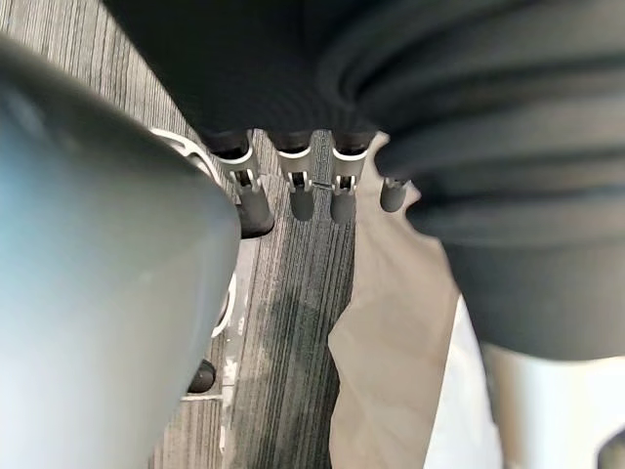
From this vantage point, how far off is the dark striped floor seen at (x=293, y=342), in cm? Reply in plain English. The dark striped floor seen at (x=293, y=342) has a depth from the camera of 62.1 centimetres.
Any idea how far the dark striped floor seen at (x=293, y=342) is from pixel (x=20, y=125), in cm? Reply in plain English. The dark striped floor seen at (x=293, y=342) and pixel (x=20, y=125) are 59.4 centimetres apart.
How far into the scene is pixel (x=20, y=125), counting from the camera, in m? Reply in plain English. Seen from the camera, pixel (x=20, y=125) lies at a depth of 0.077 metres.
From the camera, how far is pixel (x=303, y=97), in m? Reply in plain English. The distance between the lens and pixel (x=303, y=97) is 0.070 metres.
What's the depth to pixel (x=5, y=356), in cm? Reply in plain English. Relative to the camera, pixel (x=5, y=356) sits at a depth of 7.1 centimetres.
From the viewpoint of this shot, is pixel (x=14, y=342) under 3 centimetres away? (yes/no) no
